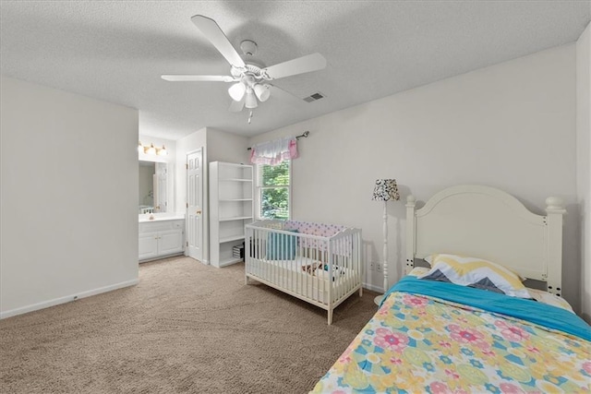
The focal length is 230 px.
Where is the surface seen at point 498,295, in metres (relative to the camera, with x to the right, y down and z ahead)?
(1.37, 0.67, 1.52)

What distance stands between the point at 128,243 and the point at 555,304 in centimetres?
430

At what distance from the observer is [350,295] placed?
8.63 ft

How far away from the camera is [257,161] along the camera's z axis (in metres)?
4.27

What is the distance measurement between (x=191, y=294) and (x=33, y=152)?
7.53 ft

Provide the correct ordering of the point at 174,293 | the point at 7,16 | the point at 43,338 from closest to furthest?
the point at 7,16, the point at 43,338, the point at 174,293

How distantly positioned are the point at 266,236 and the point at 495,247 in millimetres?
2294

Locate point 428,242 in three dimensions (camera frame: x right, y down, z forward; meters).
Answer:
(1.34, 0.45, 2.27)

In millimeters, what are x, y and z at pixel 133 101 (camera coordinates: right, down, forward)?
(-2037, -1207, 2834)

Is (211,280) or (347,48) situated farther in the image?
(211,280)

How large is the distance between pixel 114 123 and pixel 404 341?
3.81 metres

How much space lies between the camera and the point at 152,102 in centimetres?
289

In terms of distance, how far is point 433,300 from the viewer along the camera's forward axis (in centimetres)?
156

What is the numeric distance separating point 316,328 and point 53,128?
354 cm

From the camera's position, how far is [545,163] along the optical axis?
6.15ft

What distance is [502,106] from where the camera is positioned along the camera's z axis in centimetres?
205

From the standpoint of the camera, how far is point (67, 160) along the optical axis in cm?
261

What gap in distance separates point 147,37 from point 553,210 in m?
3.32

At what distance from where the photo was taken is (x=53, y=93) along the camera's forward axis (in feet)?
8.23

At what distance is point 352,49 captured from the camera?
6.07 feet

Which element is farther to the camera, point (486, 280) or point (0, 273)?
point (0, 273)

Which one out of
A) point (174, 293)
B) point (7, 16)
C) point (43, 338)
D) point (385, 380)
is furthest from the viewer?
point (174, 293)
